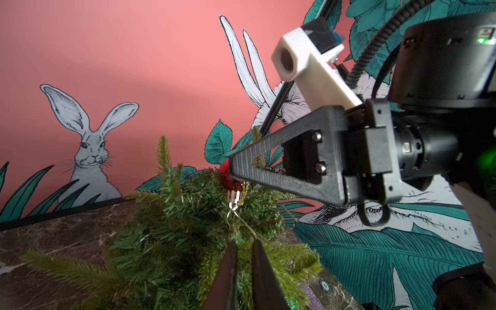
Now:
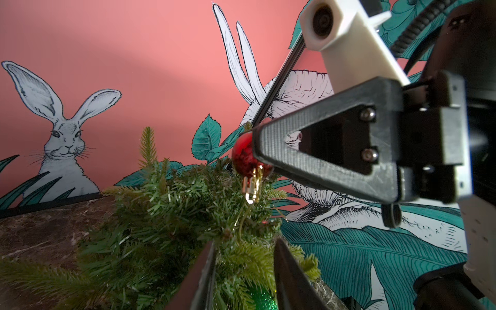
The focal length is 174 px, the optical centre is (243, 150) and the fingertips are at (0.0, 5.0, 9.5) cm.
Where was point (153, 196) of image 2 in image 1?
[168, 197]
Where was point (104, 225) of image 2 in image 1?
[127, 224]
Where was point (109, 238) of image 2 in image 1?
[131, 236]
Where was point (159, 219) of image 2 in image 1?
[174, 219]
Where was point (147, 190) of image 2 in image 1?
[163, 193]
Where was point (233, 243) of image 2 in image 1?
[237, 238]
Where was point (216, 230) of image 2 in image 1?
[224, 227]
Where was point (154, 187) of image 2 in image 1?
[168, 190]
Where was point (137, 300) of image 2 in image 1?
[157, 293]
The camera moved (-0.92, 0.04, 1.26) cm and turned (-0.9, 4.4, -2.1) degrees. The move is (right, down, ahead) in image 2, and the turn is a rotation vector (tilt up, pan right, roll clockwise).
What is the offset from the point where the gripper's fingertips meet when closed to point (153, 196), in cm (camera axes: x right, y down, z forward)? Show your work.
Same point in image 1: (168, 197)
Lens distortion: small
Corrected for the turn = (168, 197) rotated by (0.9, -4.4, 2.1) degrees = (150, 193)
Shift in x = 150 - 153 = -3 px, too small to triangulate
Depth ≈ 14.4 cm
Right of the camera ≈ -7.5 cm
Down from the camera ≈ 3.6 cm
Offset = (right, down, depth) - fingertips = (-7.5, 3.6, 14.4) - (0.0, 5.0, 9.5) = (-7.5, -1.4, 4.9) cm
Between the fingers? no
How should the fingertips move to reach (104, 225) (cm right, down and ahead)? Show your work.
Same point in image 1: (127, 224)
Lens distortion: small
Corrected for the turn = (127, 224) rotated by (0.9, -4.4, 2.1) degrees = (105, 220)
Shift in y = 220 - 225 = -5 px, too small to triangulate
Depth ≈ 16.0 cm
Right of the camera ≈ -12.8 cm
Down from the camera ≈ 6.5 cm
Offset = (right, down, depth) - fingertips = (-12.8, 6.5, 16.0) - (0.0, 5.0, 9.5) = (-12.8, 1.5, 6.5) cm
Between the fingers? no
